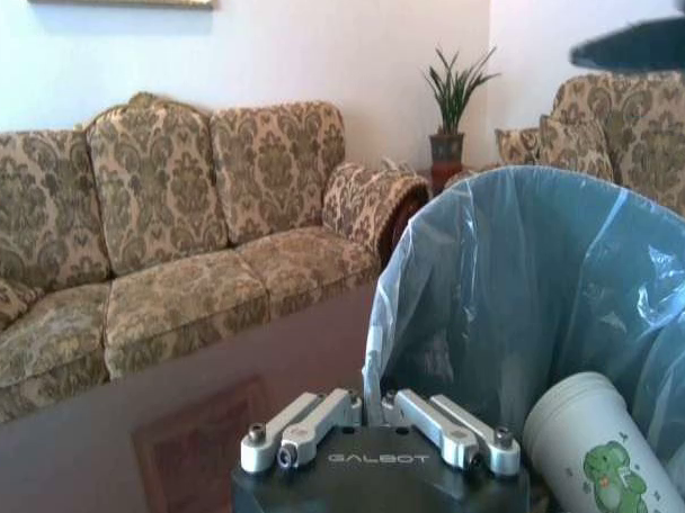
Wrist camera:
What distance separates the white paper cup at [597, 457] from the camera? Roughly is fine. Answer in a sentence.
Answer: In this image, the depth of the white paper cup at [597, 457] is roughly 0.2 m.
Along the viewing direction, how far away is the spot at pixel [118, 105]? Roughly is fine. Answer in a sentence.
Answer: The spot at pixel [118, 105] has a depth from the camera of 1.8 m.
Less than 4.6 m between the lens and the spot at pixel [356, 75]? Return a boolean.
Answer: True
